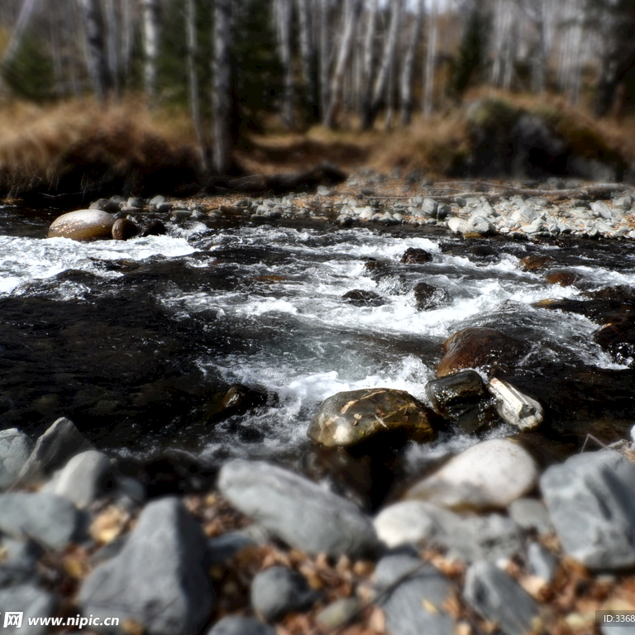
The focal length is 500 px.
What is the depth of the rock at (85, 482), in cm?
238.9
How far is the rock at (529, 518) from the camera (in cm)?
234.2
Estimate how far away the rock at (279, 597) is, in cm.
186.2
